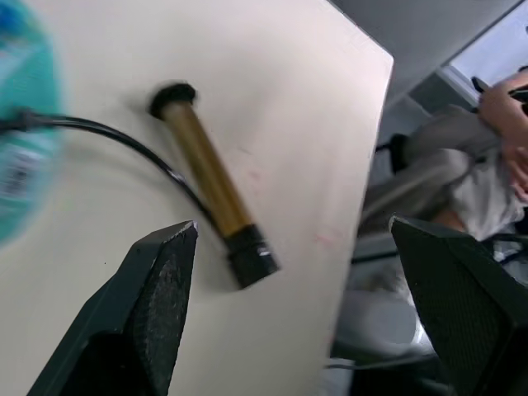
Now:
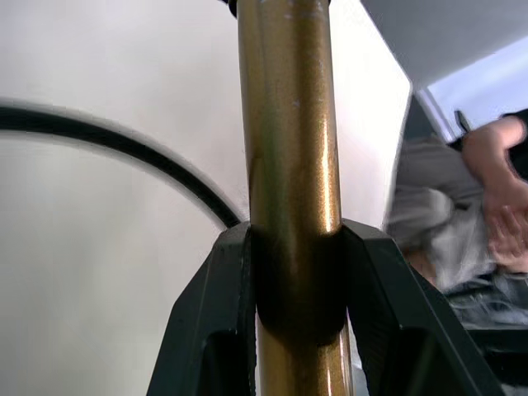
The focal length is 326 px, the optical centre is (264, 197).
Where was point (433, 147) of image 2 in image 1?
[451, 115]
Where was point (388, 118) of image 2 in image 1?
[365, 82]
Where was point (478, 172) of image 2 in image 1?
[494, 124]
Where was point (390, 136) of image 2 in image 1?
[368, 95]
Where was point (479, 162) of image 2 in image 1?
[493, 114]
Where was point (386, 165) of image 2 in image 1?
[365, 117]
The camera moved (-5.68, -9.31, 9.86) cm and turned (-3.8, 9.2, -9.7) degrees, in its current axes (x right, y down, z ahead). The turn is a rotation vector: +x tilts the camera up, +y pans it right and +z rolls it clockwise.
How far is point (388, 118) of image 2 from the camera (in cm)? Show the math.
Match in image 1: (365, 82)
Lens distortion: small
With the camera's turn undone = (365, 82) rotated by (3.8, -9.2, 9.7) degrees = (331, 77)
Disparity in x = 331 - 388 = -57 px
Pixels from centre = 331 - 264 = 67 px
Depth = (focal length * move right - pixels from centre * move ahead) / disparity = (326 * (-5.68) - 67 * 9.86) / (-57) = (-1851.68 - 660.62) / (-57) = -2512.3 / (-57) = 44.1 cm
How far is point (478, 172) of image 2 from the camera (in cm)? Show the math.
Match in image 1: (494, 124)
Lens distortion: small
With the camera's turn undone = (494, 124) rotated by (3.8, -9.2, 9.7) degrees = (435, 142)
Disparity in x = 435 - 478 = -43 px
Pixels from centre = 435 - 264 = 171 px
Depth = (focal length * move right - pixels from centre * move ahead) / disparity = (326 * (-5.68) - 171 * 9.86) / (-43) = (-1851.68 - 1686.06) / (-43) = -3537.74 / (-43) = 82.3 cm
